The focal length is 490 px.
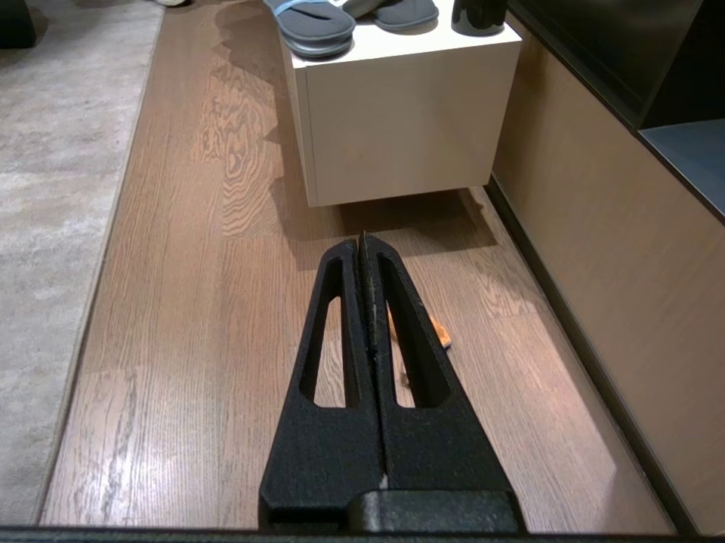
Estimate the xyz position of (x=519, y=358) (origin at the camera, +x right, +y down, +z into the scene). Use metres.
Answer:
(0.273, 0.154, 0.884)

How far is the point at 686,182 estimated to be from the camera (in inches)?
24.11

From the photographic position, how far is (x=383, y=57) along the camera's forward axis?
0.791 meters

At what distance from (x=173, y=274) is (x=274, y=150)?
481mm

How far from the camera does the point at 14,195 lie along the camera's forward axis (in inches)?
45.54

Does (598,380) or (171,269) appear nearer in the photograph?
(598,380)

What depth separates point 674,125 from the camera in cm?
68.9

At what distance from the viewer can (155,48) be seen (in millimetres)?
1717

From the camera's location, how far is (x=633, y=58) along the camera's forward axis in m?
0.682

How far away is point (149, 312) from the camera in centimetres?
92.9

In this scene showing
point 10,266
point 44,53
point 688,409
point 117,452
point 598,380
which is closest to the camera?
point 688,409

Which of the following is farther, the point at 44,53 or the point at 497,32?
the point at 44,53

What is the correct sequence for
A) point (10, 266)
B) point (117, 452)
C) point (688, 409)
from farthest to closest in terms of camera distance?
1. point (10, 266)
2. point (117, 452)
3. point (688, 409)

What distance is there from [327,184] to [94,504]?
2.206ft

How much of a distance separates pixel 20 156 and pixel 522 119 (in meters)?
1.304

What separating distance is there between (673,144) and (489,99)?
321mm

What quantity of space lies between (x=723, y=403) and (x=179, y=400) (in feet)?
2.543

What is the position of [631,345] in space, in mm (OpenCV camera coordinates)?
(396, 111, 755)

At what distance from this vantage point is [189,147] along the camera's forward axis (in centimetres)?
130.3

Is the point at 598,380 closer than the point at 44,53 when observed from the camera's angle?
Yes

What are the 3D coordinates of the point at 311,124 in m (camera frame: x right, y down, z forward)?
(-0.094, -0.258, 0.842)

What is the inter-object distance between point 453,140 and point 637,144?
1.075ft

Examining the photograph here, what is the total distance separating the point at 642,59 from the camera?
2.193 feet
